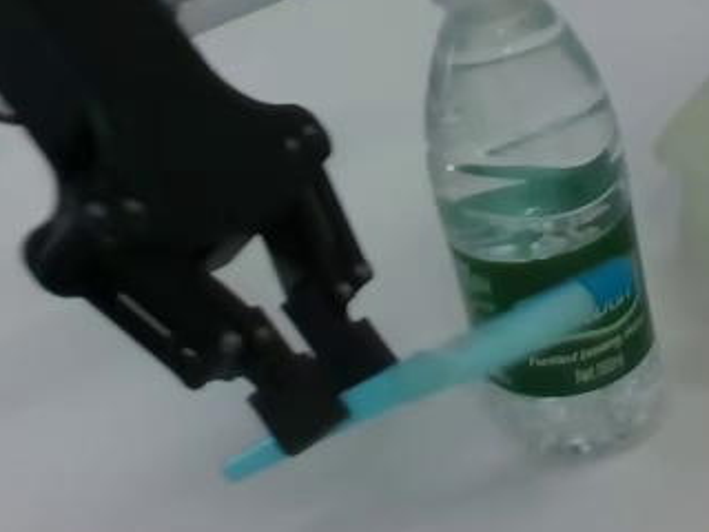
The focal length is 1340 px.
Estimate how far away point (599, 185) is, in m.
0.39
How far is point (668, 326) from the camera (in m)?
0.49
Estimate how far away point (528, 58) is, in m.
0.38
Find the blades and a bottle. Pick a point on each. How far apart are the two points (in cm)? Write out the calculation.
Blades: pixel (448, 362), depth ≈ 36.8 cm
Bottle: pixel (539, 196), depth ≈ 39.0 cm
Difference across the image ≈ 5.4 cm
Depth difference = 39.0 - 36.8 = 2.2 cm
Straight-line distance = sqrt(difference across the image^2 + depth difference^2) = sqrt(5.4^2 + 2.2^2) = 5.8 cm
